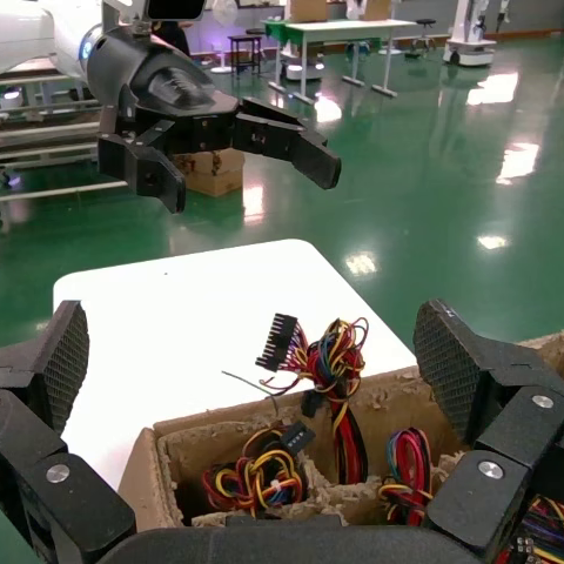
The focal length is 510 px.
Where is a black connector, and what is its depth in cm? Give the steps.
Position in the image: (269, 361)
Endpoints: (267, 369), (289, 316)
Size in pixels = √((289 - 267)² + (369 - 316)²) = 57 px
True size ≈ 4.9 cm
Distance = focal length · true size / size in pixels = 510 · 4.9 / 57 = 43.8 cm
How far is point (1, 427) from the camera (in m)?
0.092
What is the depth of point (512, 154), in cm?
325.7
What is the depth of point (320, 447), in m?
0.418
